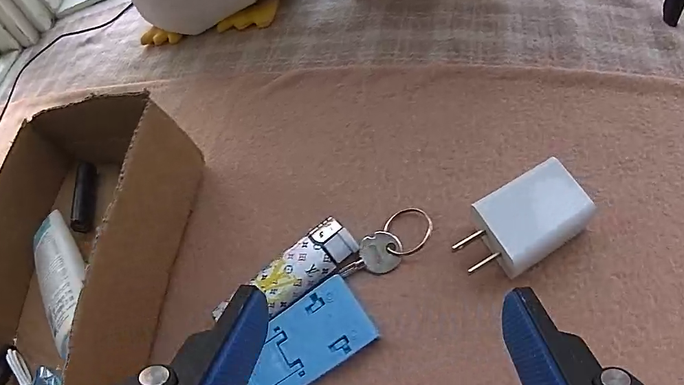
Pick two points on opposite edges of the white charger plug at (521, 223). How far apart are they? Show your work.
Real size ≈ 3.6 cm
Opposite edges: (497, 189), (544, 257)
Size in the image = sqrt((544 - 497)^2 + (257 - 189)^2) = 83 px
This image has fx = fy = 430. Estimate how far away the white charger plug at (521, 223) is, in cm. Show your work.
Depth = focal length * real size / size in the image = 430 * 3.6 / 83 = 18.7 cm
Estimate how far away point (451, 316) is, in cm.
18.2
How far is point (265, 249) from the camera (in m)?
0.218
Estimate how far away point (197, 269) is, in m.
0.220
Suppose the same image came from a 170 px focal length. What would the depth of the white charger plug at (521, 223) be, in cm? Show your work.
Depth = focal length * real size / size in the image = 170 * 3.6 / 83 = 7.4 cm
